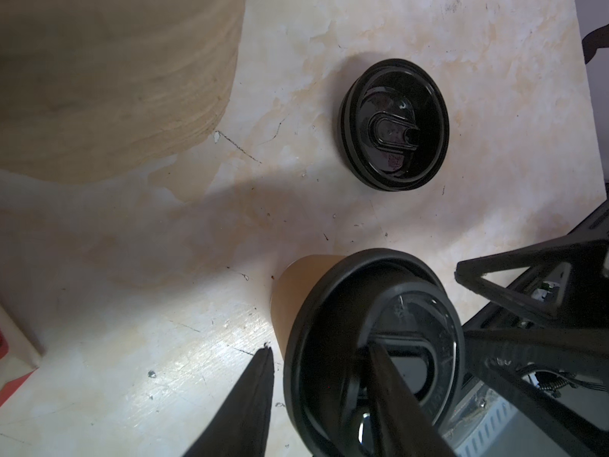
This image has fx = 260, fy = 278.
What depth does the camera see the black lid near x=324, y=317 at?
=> 10.4 cm
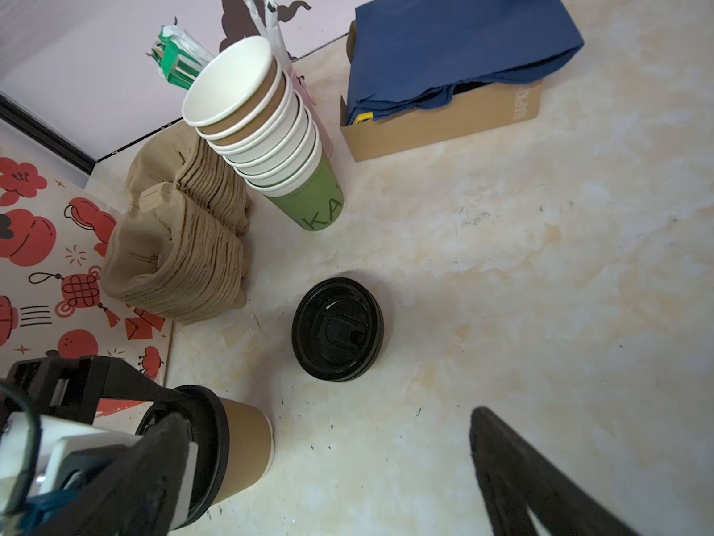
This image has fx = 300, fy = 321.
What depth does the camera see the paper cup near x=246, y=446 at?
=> 24.8 cm
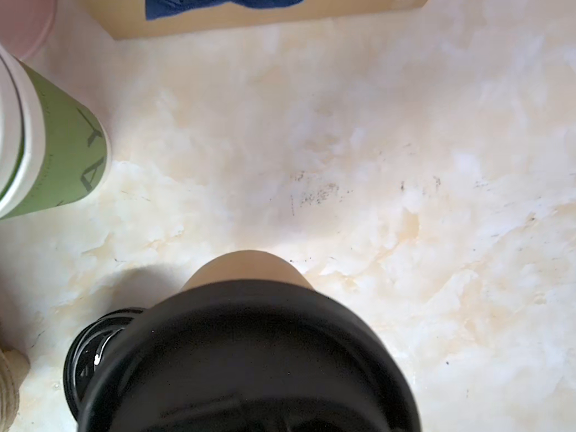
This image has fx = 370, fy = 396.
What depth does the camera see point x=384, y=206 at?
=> 26.1 cm
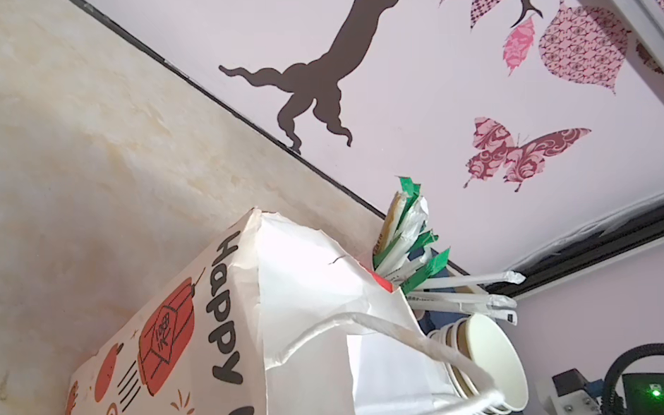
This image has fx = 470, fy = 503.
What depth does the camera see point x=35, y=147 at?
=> 42.2 cm
